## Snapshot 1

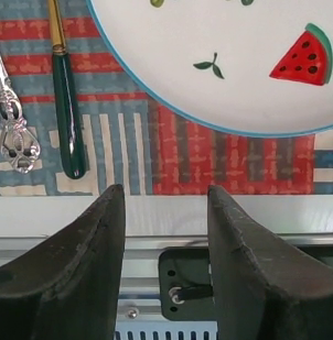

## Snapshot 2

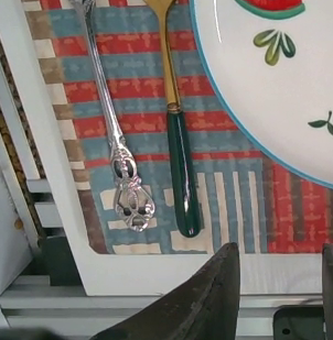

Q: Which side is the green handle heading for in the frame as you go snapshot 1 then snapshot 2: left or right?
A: right
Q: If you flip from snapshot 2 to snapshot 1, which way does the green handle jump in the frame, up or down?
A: up
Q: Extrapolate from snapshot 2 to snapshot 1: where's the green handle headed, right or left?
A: left
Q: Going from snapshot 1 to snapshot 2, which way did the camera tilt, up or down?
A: up
